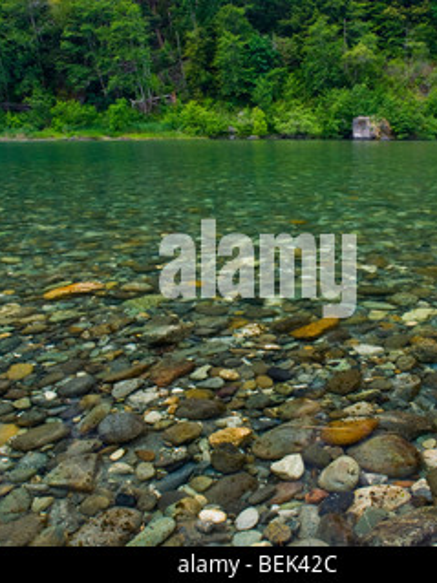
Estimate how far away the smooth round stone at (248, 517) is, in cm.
222.9
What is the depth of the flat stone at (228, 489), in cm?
241.2
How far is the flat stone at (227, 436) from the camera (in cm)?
284.2
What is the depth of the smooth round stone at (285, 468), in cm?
258.0
